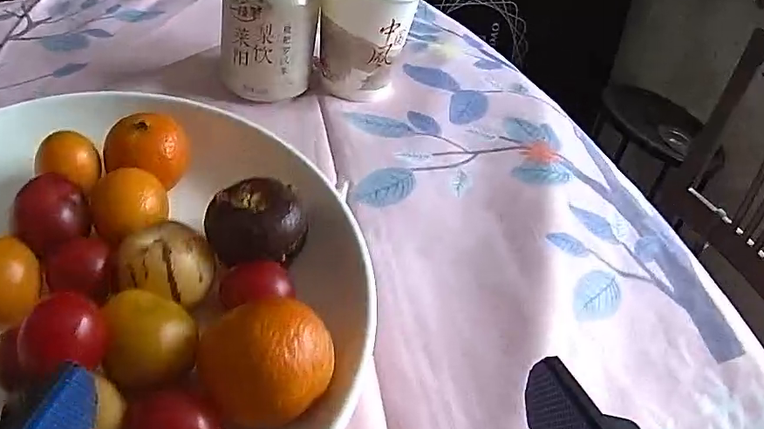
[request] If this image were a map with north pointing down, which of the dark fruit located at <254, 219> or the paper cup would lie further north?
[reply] The dark fruit
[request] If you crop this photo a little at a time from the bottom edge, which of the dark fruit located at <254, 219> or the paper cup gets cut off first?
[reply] The dark fruit
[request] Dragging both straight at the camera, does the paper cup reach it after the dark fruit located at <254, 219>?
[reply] Yes
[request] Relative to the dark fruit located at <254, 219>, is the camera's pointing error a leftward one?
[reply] No
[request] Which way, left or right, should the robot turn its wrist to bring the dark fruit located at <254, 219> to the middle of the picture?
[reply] Left
